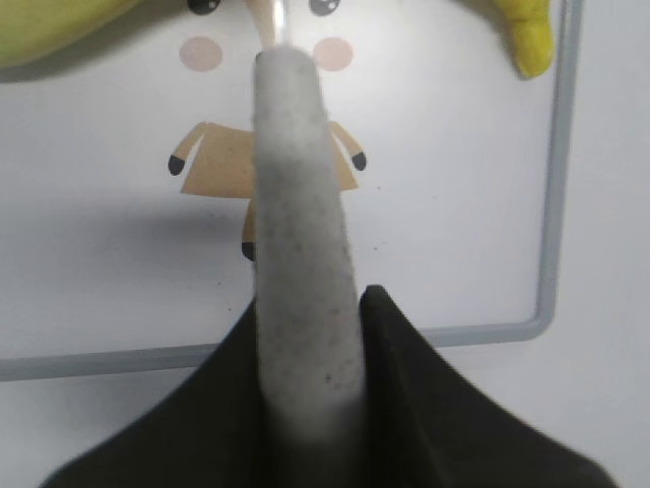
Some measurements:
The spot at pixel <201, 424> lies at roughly 6.9 cm from the camera.
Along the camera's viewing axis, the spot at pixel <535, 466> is 5.7 cm out.
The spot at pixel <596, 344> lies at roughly 21.0 cm from the camera.
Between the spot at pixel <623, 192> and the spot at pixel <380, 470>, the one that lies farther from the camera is the spot at pixel <623, 192>.
